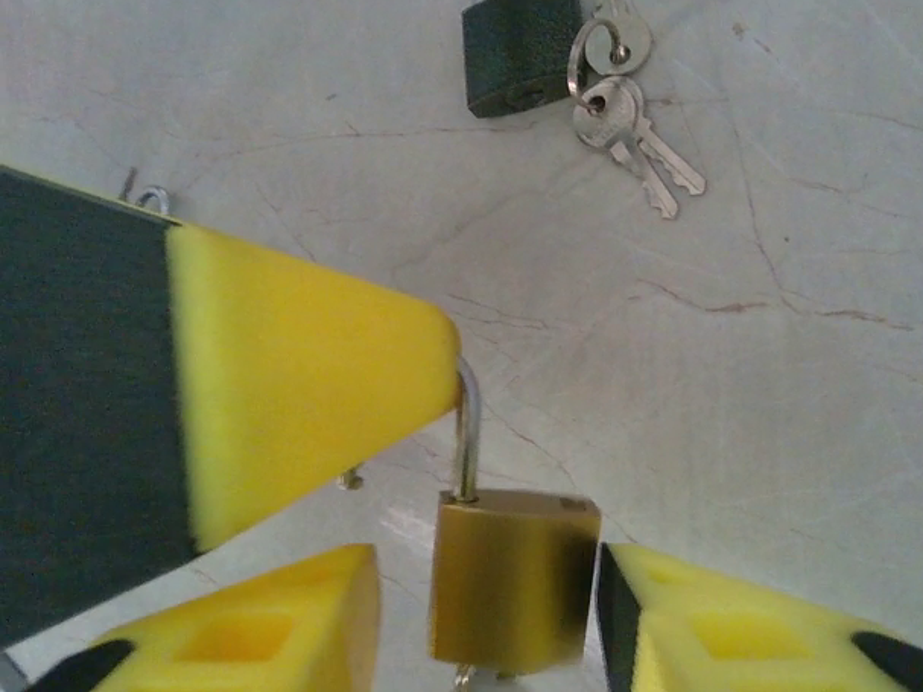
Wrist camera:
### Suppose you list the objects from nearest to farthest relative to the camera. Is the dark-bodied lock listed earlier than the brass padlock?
no

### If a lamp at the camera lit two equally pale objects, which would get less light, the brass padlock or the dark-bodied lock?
the dark-bodied lock

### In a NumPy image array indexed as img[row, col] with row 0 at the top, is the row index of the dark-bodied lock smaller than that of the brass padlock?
yes

